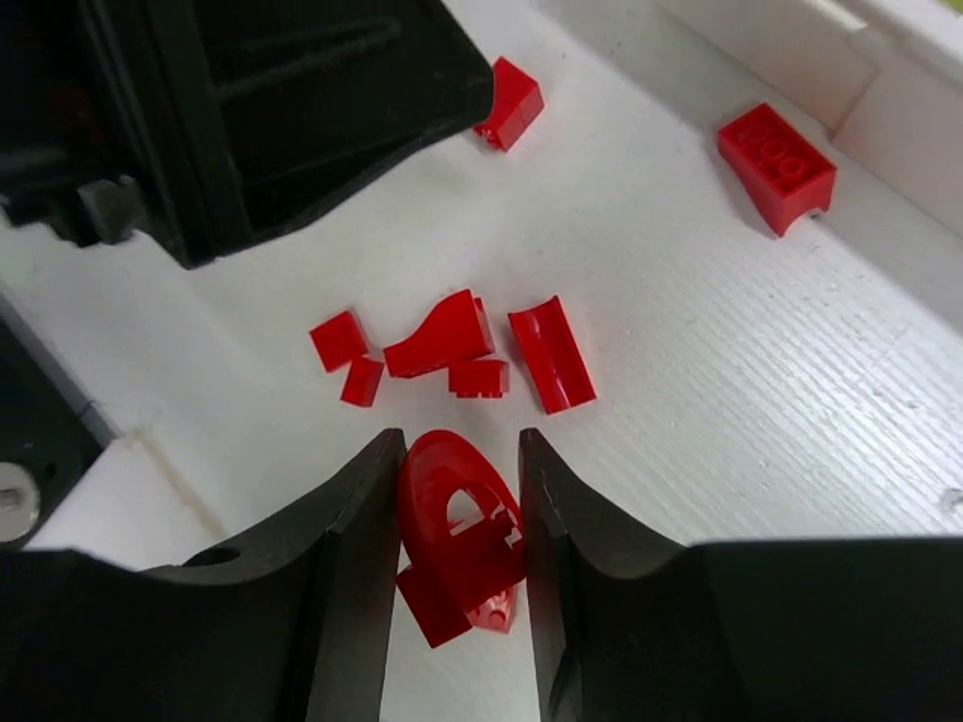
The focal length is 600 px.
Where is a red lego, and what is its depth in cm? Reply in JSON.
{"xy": [787, 176], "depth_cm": 15.9}
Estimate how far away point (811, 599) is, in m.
0.032
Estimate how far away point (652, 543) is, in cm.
7.7
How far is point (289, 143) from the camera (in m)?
0.104
